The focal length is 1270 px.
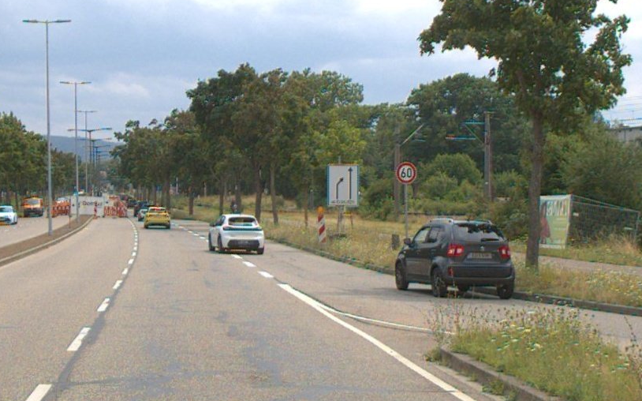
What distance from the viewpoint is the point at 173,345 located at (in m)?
14.9

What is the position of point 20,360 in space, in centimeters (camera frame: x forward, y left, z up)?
(1326, 317, -161)

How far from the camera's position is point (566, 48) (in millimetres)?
28388

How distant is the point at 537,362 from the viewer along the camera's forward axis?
11410 mm

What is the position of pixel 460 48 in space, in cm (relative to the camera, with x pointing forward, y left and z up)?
(3277, -351, 367)

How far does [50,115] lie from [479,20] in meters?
37.3

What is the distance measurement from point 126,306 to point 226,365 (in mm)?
8345

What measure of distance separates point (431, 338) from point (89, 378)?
5.75 meters

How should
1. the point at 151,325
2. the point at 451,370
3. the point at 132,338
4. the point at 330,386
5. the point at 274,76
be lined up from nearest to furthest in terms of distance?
the point at 330,386, the point at 451,370, the point at 132,338, the point at 151,325, the point at 274,76

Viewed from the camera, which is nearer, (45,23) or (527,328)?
(527,328)

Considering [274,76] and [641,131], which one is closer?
[641,131]

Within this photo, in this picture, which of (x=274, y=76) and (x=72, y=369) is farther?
(x=274, y=76)

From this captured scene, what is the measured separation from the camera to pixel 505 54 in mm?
27890

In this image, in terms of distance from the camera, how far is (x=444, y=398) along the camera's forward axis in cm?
1106

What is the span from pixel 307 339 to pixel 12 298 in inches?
329

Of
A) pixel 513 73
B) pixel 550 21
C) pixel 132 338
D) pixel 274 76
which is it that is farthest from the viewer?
pixel 274 76

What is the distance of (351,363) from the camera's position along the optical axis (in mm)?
13543

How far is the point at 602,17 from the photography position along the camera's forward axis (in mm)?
29806

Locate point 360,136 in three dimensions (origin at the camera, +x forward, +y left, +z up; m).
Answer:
(54.62, -1.63, 2.58)

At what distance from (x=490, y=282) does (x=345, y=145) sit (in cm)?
2697

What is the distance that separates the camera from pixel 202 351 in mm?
14282

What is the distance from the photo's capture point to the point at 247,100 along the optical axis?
3017 inches

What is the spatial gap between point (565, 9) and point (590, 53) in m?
1.17
